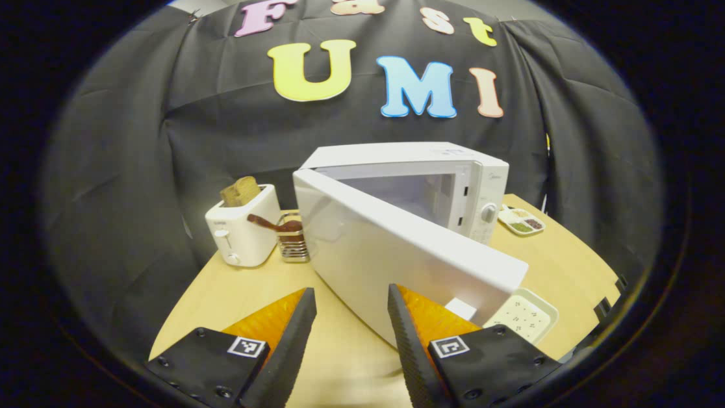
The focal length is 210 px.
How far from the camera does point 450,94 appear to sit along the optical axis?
78.6 cm

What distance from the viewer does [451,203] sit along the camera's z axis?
1.443ft

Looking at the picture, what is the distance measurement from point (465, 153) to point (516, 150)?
31.56 inches

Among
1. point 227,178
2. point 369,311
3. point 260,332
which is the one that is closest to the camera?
point 260,332

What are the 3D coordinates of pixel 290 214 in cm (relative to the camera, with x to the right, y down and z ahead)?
(-25.8, 4.5, 71.5)

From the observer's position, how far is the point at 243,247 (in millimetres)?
450

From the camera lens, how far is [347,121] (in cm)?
78.4

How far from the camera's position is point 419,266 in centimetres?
16.3

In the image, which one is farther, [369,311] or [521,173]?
[521,173]

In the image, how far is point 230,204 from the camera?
47.5cm

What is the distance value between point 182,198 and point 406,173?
979mm

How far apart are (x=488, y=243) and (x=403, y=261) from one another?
1.383 feet

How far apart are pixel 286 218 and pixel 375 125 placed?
1.824ft

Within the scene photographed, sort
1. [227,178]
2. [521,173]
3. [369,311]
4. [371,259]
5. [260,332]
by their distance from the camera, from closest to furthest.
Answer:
[260,332] < [371,259] < [369,311] < [227,178] < [521,173]

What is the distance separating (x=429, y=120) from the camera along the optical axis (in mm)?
832

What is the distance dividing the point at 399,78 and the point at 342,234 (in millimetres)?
829

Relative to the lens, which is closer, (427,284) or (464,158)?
(427,284)

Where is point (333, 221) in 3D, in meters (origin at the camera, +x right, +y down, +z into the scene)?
(-0.039, 0.026, 0.275)

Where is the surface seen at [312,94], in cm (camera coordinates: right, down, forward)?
(-19.6, -49.6, 70.2)

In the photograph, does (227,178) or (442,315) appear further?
(227,178)

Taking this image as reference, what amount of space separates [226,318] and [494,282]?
483 millimetres

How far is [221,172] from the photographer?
73.7cm

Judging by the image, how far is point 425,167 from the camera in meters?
0.390
